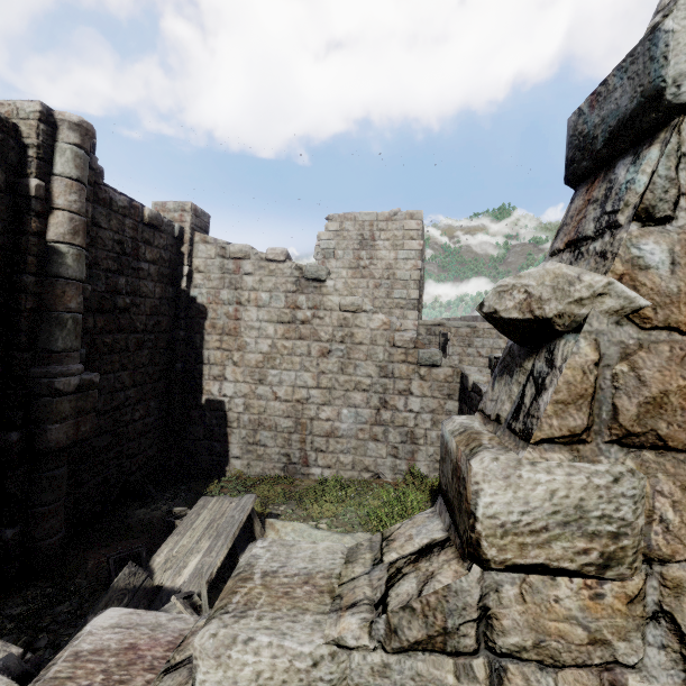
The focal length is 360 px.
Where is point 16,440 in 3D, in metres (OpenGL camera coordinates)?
(-5.50, -1.64, -6.04)

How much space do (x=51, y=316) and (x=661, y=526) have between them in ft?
27.1

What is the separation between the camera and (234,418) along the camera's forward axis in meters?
11.1

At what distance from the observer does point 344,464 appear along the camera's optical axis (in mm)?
10835

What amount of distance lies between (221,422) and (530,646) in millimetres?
10735

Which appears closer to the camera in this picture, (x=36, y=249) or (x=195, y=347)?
(x=36, y=249)

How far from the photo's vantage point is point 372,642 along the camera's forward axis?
5.20ft

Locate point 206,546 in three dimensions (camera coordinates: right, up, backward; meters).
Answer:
(-2.35, -3.49, -6.18)

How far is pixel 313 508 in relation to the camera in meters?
8.74

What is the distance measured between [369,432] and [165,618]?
870 cm

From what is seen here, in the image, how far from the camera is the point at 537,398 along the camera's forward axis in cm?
163

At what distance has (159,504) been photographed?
9.26m

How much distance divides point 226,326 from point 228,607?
396 inches

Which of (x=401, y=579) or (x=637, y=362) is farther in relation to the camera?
(x=401, y=579)

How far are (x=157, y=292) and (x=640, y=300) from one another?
10917mm

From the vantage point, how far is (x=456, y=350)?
1582cm

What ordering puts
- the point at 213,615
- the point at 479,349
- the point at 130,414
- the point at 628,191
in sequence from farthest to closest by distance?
the point at 479,349 → the point at 130,414 → the point at 213,615 → the point at 628,191

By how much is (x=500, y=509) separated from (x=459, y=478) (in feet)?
0.87

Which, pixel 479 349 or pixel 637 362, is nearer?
pixel 637 362

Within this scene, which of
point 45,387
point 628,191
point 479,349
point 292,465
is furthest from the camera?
point 479,349

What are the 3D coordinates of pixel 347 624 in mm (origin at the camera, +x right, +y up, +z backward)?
(20, -1271, -1631)

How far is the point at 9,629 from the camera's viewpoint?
5.08m

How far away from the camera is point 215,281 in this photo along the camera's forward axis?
11.2 metres
